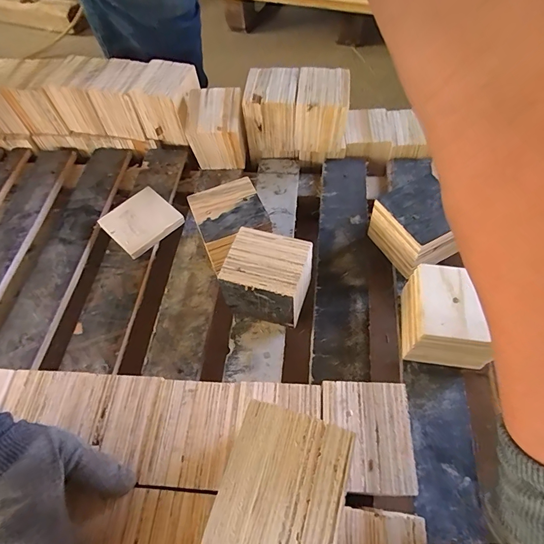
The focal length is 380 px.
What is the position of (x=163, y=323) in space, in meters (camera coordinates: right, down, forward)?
(-0.144, 0.069, 0.500)

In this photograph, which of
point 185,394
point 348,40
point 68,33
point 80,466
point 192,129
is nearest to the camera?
point 80,466

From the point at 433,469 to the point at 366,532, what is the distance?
0.444ft

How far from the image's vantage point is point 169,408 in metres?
0.353

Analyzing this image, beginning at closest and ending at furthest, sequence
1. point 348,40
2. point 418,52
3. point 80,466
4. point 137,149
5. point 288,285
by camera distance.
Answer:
1. point 418,52
2. point 80,466
3. point 288,285
4. point 137,149
5. point 348,40

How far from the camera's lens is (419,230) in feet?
1.513

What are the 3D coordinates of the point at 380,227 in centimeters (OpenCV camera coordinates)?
(14.8, -6.1, 51.4)

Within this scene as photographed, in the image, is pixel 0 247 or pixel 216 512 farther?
pixel 0 247

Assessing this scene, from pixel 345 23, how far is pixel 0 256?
1220 mm

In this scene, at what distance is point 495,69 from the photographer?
0.149m

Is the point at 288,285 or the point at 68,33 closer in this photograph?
the point at 288,285

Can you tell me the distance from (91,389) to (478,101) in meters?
0.387

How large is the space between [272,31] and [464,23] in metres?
1.455

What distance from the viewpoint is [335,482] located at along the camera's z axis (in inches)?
9.19

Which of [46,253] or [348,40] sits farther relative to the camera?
[348,40]

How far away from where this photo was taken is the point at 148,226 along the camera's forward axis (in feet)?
1.860

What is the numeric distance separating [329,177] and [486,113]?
1.533ft

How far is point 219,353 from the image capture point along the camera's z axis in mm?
557

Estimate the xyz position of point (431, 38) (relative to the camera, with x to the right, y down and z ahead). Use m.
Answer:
(0.066, -0.097, 0.155)

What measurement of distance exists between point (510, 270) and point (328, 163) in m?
0.490

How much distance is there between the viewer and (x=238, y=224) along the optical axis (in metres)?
0.482

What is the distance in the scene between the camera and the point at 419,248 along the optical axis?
45.2 cm

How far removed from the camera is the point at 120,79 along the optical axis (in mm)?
599
